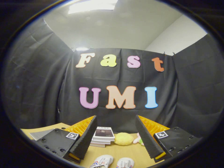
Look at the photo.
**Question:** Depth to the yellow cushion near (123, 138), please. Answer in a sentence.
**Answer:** I'd say 43.5 cm.

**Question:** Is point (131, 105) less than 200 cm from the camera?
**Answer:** Yes

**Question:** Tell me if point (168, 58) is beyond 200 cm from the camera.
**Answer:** No

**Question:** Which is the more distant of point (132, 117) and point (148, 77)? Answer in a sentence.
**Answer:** Point (148, 77) is further.

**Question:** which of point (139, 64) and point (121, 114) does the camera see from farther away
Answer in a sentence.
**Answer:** I think point (139, 64).

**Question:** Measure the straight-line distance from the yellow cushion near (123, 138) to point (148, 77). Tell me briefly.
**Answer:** Somewhere around 89.1 cm.

